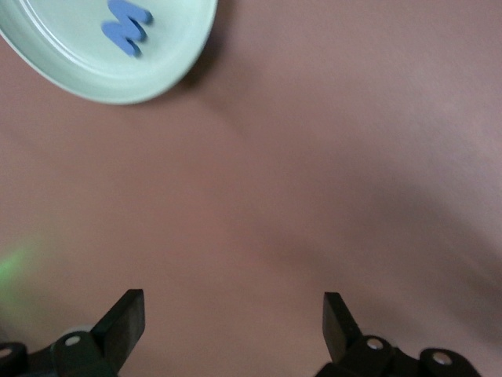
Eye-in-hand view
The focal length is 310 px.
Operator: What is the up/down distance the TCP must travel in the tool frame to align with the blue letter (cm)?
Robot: 18.9 up
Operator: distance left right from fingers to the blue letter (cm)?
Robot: 9.3 left
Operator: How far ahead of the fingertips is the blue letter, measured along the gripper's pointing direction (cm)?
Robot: 9.7
